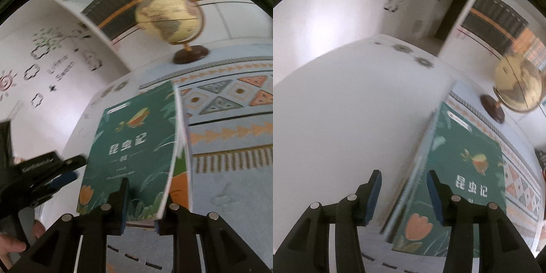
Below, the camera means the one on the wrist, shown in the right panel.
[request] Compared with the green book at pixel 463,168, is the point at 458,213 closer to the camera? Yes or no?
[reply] yes
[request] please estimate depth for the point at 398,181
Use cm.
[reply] around 19.6 cm
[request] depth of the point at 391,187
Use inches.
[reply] around 7.4 in
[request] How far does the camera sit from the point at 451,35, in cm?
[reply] around 37.9 cm
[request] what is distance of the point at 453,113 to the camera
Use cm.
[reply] around 21.6 cm
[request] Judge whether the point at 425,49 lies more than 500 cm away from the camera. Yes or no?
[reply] no
